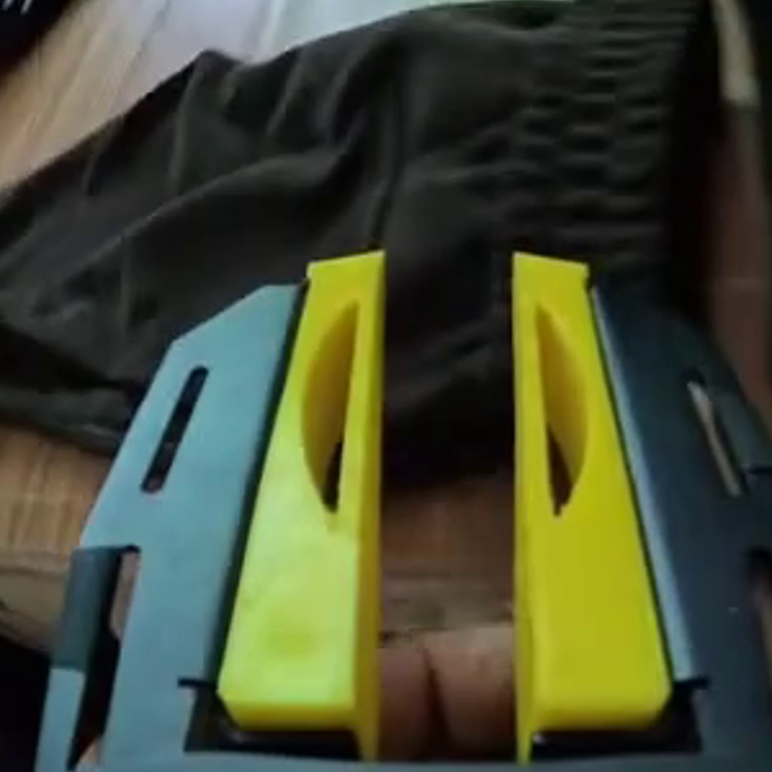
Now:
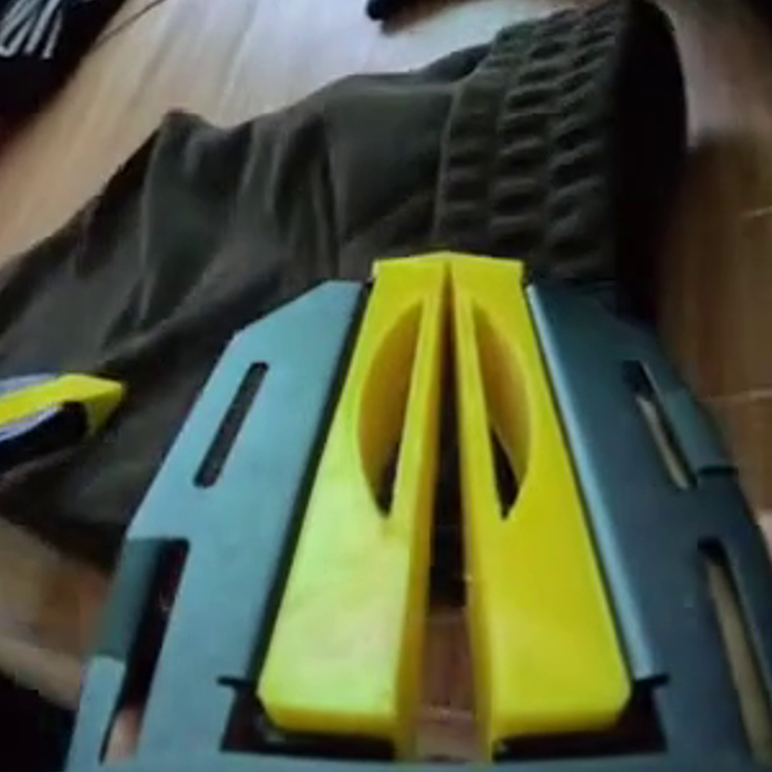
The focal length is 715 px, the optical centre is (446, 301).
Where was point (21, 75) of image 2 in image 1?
out of view
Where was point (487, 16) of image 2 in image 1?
out of view
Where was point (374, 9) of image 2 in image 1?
out of view
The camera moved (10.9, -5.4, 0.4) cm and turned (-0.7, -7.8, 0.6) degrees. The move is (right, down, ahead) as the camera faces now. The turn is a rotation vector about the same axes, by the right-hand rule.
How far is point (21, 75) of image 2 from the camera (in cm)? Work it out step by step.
In image 1: out of view, so can't triangulate
Depth by eye ≈ 92.4 cm
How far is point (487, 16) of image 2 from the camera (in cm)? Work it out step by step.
In image 1: out of view, so can't triangulate
Depth by eye ≈ 40.0 cm
